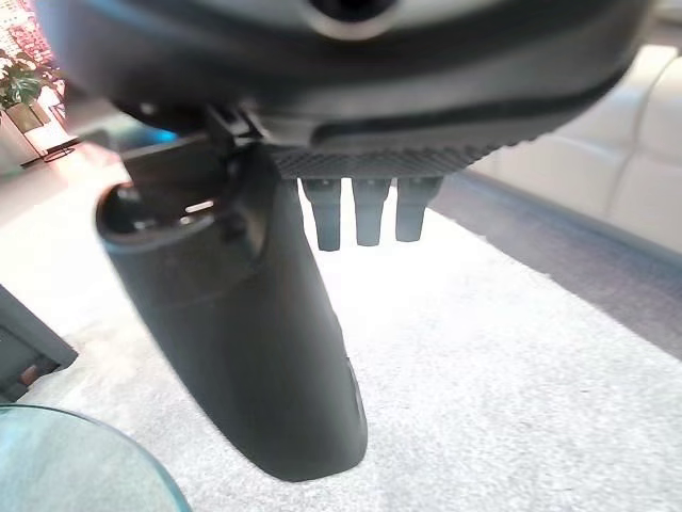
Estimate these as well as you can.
### Is pixel (413,366) more in the foreground than pixel (233,345)? True or false?
false

### Compute the depth of pixel (172,186) in camera coordinates. (Unit: meters)
approximately 0.062 m

### Need depth of pixel (632,243) from the camera. (Unit: meters)
approximately 0.561 m

